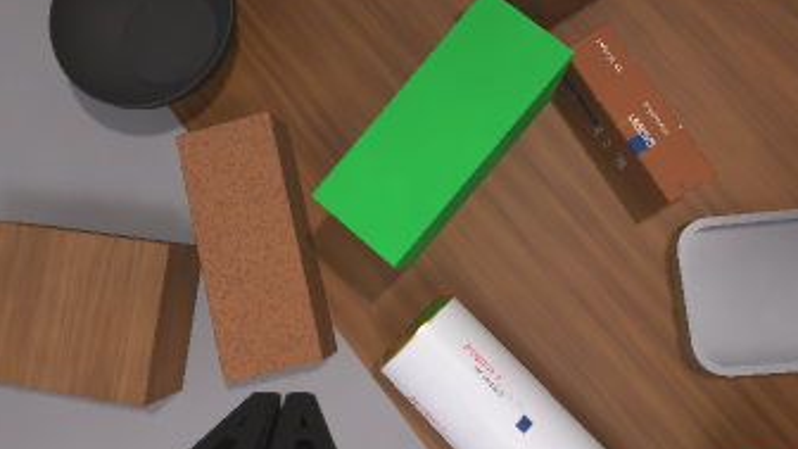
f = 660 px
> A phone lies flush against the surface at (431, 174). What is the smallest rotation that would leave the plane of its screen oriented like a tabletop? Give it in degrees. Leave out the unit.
0
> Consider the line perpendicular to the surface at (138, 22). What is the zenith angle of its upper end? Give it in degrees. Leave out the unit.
1
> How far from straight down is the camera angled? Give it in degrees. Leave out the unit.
7
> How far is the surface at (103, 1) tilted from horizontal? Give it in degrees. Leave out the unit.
48
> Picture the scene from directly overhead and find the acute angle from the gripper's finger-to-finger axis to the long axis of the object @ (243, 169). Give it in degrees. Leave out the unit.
76
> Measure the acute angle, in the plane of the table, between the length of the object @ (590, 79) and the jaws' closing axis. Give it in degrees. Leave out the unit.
58
